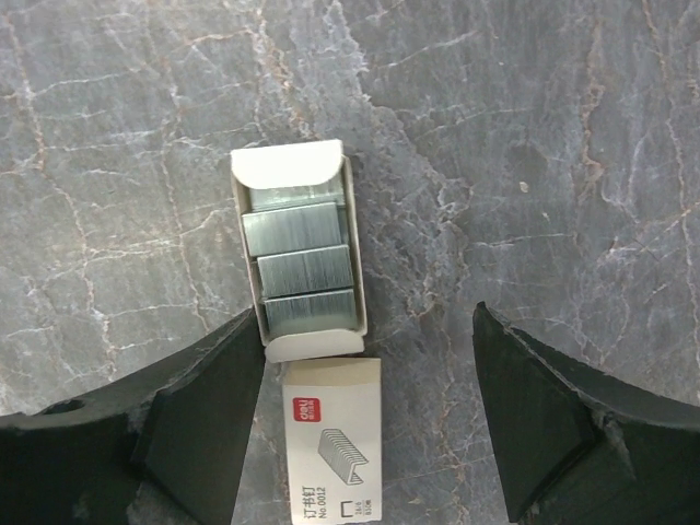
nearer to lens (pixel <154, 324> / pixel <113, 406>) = pixel <113, 406>
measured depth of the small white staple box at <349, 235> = 5.3 inches
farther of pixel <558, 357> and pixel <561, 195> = pixel <561, 195>
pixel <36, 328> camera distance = 6.1 inches
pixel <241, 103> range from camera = 5.4 inches
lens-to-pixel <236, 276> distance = 6.0 inches
